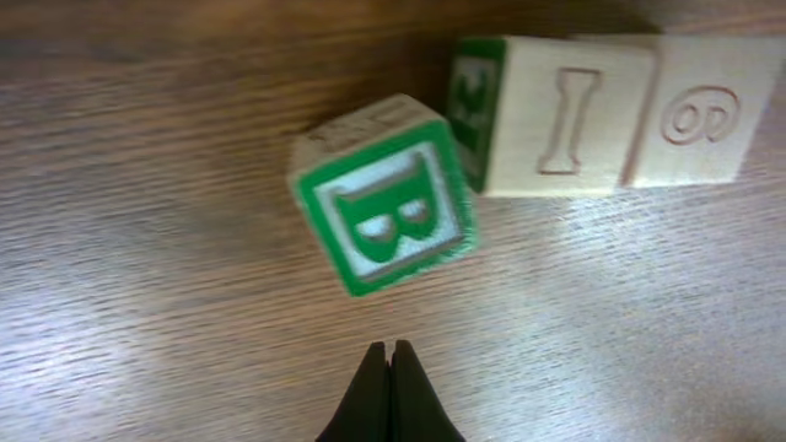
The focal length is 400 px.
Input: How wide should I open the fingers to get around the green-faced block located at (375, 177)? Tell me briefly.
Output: The span of the green-faced block located at (375, 177) from edge to edge is 3.0 cm.
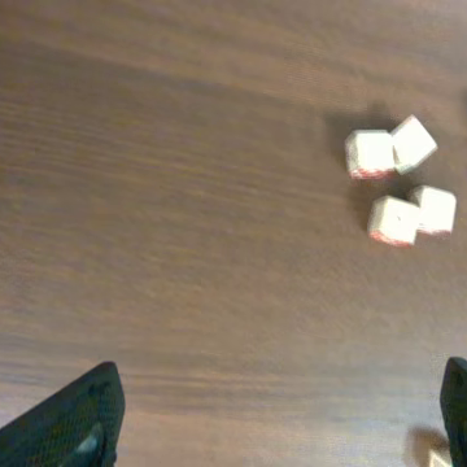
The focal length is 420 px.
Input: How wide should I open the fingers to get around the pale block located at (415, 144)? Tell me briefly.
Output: The span of the pale block located at (415, 144) from edge to edge is 3.6 cm.
